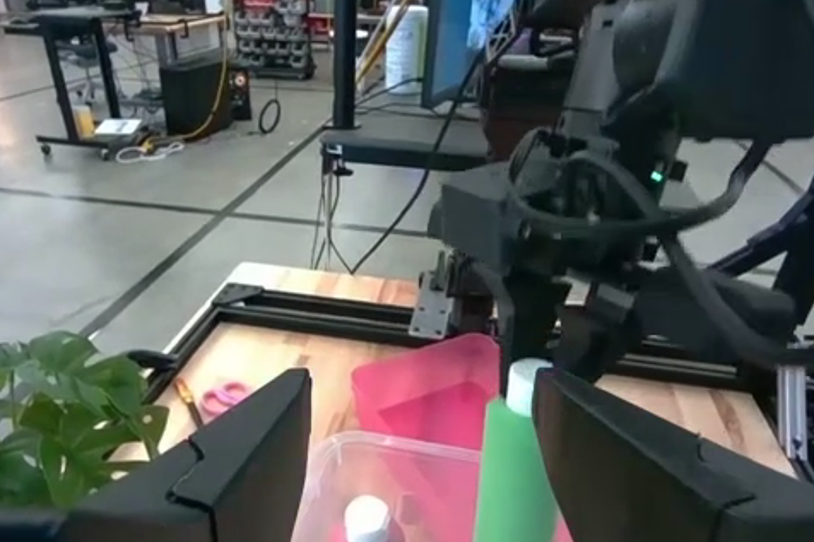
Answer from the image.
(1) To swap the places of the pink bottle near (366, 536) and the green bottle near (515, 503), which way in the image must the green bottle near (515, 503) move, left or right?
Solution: left
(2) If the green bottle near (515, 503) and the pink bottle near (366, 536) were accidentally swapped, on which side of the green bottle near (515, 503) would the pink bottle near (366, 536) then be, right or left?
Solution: right
